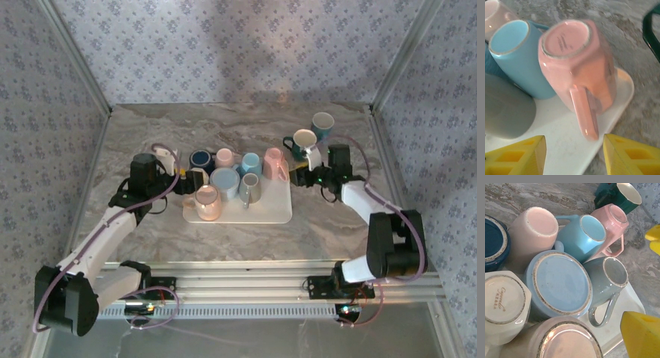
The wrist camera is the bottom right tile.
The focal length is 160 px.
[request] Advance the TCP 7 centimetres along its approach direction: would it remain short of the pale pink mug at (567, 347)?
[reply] Nope.
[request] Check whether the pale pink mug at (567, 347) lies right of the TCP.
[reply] Yep.
